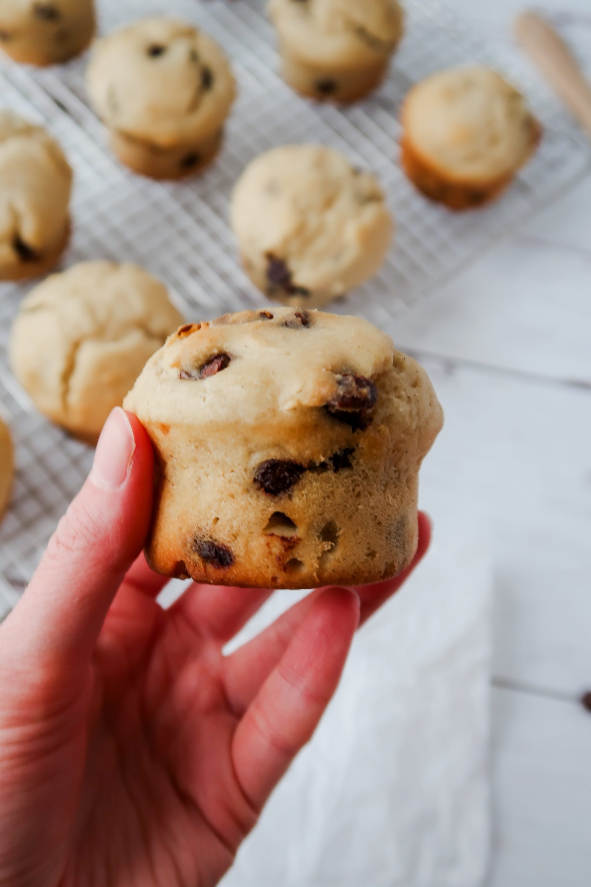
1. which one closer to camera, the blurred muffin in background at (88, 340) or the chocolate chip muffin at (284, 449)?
The chocolate chip muffin.
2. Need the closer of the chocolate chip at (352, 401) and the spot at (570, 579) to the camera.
The chocolate chip at (352, 401).
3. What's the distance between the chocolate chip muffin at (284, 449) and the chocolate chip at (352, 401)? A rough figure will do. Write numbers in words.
Two centimetres.
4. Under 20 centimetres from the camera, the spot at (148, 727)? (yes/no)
No.
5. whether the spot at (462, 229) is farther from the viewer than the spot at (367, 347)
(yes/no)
Yes.
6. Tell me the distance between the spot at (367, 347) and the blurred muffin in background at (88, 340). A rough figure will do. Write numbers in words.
Sixteen centimetres.
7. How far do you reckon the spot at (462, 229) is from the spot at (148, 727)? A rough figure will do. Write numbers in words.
Twenty-four centimetres.
